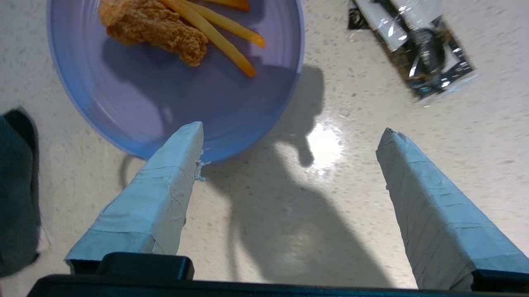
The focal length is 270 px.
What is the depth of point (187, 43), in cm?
20.3
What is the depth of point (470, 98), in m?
0.226
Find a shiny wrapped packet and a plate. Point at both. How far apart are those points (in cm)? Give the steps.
Shiny wrapped packet: pixel (417, 45), depth ≈ 21.2 cm
Plate: pixel (174, 95), depth ≈ 23.2 cm
Gap in the image plane ≈ 20.4 cm
Depth gap = 23.2 − 21.2 = 2.0 cm
Total distance = √(gap in the image plane² + depth gap²) = √(20.4² + 2.0²) = 20.5 cm
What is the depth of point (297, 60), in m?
0.211
